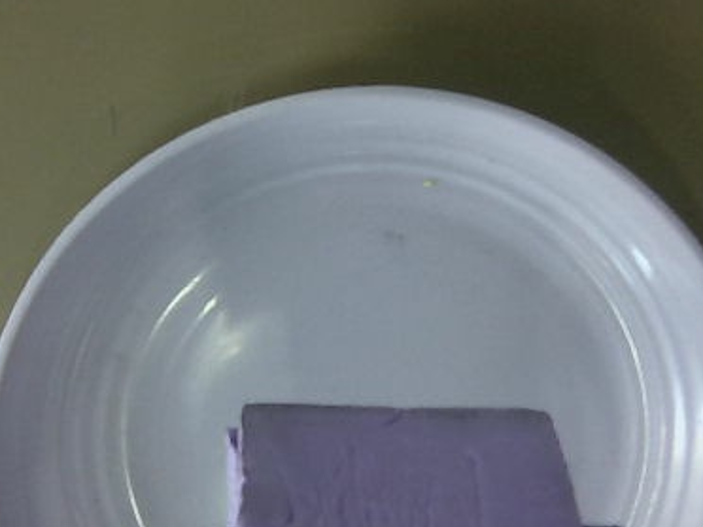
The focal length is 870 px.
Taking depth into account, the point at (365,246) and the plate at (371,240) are 0.2 cm apart.
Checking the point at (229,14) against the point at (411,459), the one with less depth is the point at (411,459).
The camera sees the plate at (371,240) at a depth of 23.3 cm.
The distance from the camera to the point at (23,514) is 22.6 cm.
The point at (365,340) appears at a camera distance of 23.9 cm.
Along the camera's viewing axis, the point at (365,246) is 23.3 cm out.
